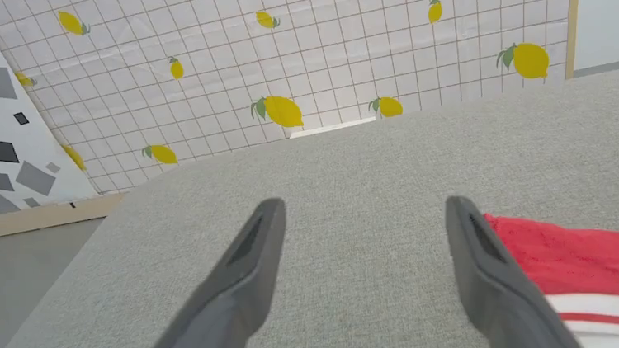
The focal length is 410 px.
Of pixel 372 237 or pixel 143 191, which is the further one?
pixel 143 191

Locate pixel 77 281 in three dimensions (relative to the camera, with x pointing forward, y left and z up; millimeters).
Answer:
(364, 201, -94)

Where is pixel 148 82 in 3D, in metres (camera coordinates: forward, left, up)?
(0.973, 0.370, 0.212)

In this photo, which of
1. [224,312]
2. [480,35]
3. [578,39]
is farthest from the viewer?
[578,39]

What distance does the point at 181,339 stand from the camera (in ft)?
0.223

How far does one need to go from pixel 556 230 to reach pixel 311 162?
0.245 m

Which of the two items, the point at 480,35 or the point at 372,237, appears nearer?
the point at 372,237

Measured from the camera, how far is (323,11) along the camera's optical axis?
2.817 feet

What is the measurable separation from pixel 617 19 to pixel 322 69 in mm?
780

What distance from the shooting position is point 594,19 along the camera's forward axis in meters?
0.964

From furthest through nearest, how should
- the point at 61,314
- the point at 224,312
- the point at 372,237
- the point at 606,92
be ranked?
the point at 606,92 → the point at 61,314 → the point at 372,237 → the point at 224,312

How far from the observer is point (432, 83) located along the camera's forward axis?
924 mm

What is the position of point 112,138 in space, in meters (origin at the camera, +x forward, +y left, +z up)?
(1.060, 0.493, 0.089)

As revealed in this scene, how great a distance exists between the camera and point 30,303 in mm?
976

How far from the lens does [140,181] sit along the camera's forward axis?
1116 mm

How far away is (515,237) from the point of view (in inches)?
7.79

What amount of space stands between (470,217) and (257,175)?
0.335 metres

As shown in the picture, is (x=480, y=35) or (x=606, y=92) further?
(x=480, y=35)

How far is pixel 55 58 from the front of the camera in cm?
95.7

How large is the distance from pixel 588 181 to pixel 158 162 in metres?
1.009

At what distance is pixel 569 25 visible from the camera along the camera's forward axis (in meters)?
0.827

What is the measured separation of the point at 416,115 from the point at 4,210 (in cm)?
127.3

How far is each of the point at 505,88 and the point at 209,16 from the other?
688 mm
